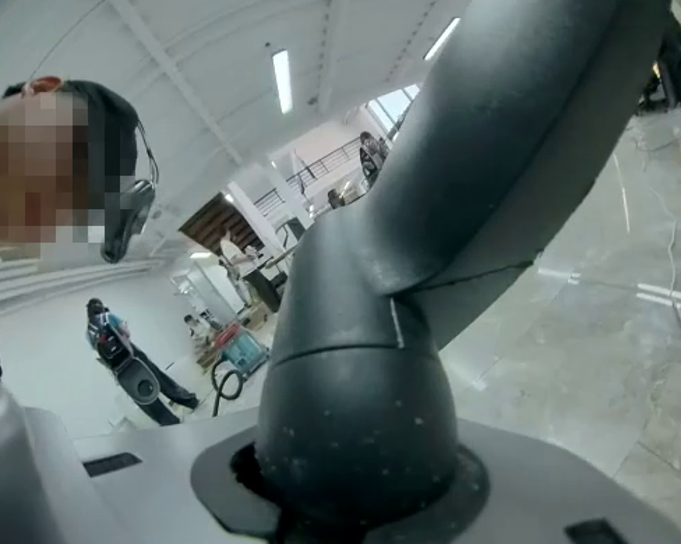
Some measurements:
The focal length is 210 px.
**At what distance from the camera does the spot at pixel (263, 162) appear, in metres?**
3.75 m

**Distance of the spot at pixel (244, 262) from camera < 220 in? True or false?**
True

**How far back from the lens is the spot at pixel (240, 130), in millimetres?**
2988 mm

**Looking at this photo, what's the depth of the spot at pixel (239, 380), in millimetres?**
1518 mm

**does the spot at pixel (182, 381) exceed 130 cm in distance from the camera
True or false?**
True

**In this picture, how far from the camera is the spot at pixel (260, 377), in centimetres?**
148 cm

